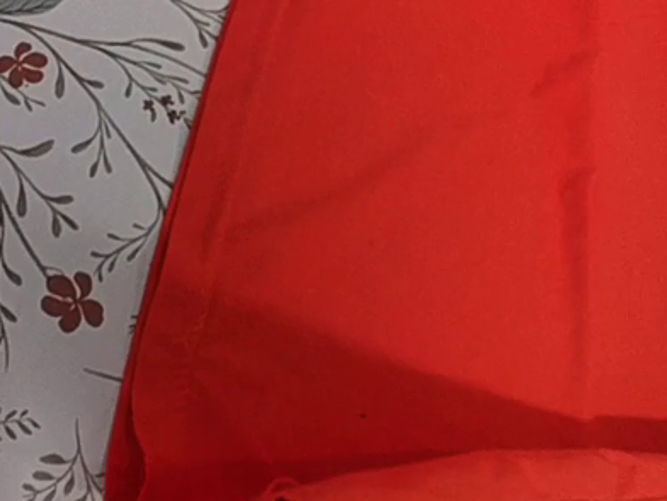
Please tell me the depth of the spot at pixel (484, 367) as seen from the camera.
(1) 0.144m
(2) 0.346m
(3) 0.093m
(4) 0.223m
4
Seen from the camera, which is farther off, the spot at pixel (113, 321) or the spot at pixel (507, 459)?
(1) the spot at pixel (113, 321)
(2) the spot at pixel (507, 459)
2
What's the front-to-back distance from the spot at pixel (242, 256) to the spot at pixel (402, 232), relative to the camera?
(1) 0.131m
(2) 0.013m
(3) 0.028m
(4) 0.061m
3
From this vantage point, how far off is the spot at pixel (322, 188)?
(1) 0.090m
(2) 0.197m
2
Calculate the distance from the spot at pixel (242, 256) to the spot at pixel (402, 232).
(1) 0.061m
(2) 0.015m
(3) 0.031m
1
